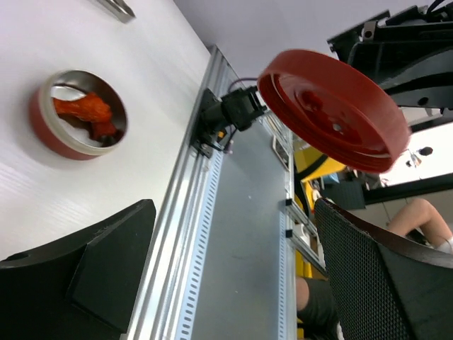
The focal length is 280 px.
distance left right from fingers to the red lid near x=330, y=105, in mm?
67 millimetres to the right, more or less.
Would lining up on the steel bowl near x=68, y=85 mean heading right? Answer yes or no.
no
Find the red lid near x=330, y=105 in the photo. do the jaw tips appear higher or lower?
The jaw tips are lower in the photo.
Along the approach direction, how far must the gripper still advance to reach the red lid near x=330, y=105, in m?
0.073 metres along the approach axis.
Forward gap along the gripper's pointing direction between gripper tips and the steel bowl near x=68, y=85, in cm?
Close to 25.0 centimetres.
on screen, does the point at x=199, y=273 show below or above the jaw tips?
In the picture, the point at x=199, y=273 is below the jaw tips.
